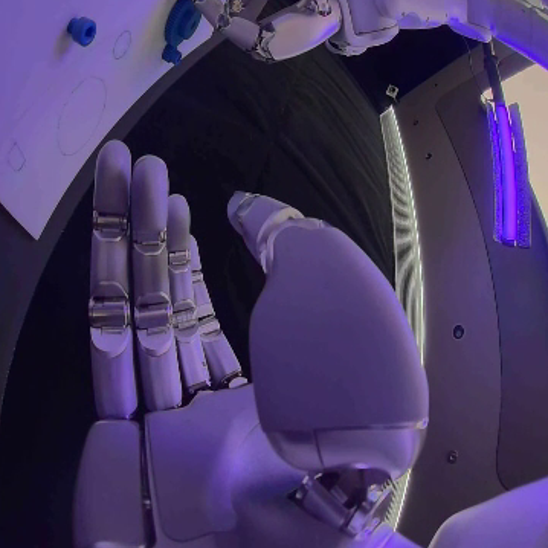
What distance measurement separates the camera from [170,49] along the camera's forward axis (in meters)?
0.173

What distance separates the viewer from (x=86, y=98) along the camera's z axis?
105mm

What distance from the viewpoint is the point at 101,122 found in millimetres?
144

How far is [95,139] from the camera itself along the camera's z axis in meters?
0.147

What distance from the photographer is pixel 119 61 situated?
0.120m

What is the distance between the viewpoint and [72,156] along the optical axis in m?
0.124

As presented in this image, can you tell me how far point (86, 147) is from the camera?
0.452 ft
